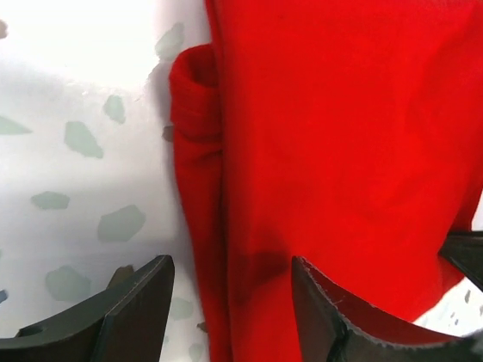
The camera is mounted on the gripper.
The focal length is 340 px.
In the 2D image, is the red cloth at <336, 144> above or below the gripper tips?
Above
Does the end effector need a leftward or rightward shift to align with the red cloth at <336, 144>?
Right
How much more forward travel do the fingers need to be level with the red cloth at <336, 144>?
4.9 cm
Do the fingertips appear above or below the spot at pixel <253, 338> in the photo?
Above
